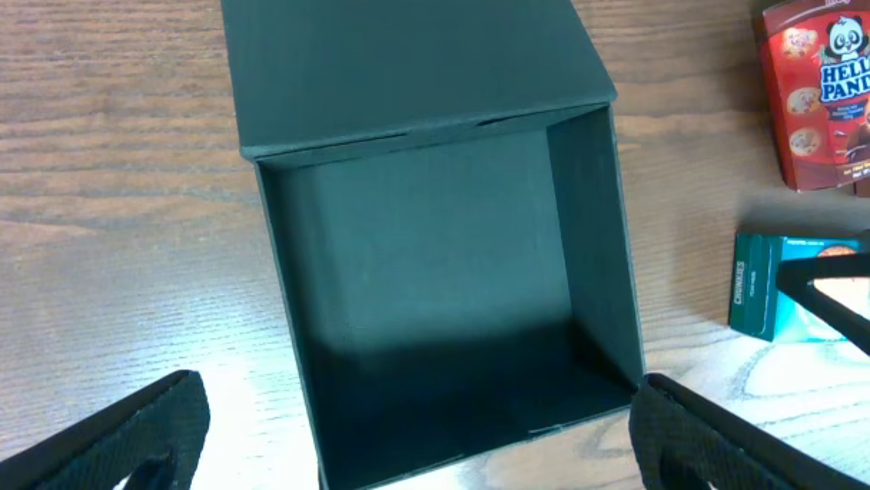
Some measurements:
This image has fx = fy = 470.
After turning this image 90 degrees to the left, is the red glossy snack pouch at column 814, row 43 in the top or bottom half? Top
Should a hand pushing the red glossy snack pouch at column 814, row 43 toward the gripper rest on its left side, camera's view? No
